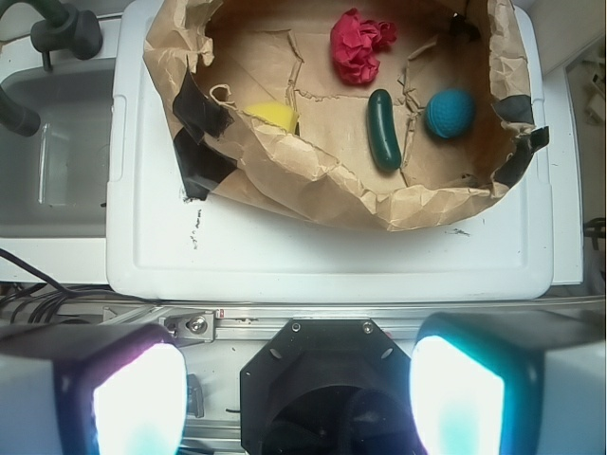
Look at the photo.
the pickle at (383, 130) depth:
26.0 cm
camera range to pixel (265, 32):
28.4 cm
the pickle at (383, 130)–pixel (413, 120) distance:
4.0 cm
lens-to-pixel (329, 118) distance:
27.9 cm
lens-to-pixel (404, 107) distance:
27.9 cm
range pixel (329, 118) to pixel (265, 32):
10.3 cm
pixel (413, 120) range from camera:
27.7 cm
